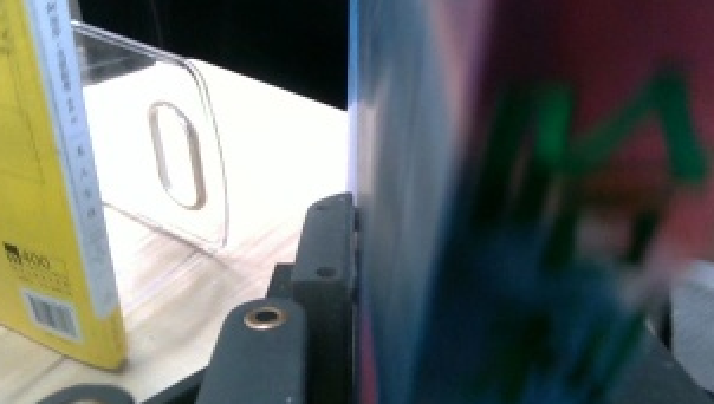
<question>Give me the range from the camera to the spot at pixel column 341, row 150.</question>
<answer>Roughly 52.5 cm.</answer>
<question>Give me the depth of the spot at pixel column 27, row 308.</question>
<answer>Roughly 27.9 cm.</answer>
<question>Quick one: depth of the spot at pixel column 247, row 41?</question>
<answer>Roughly 130.8 cm.</answer>
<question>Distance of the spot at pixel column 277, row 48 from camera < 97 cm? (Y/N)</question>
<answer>N.</answer>
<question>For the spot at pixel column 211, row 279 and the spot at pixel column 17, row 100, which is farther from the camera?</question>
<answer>The spot at pixel column 211, row 279.</answer>
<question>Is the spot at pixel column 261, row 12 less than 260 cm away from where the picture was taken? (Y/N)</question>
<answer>Y.</answer>
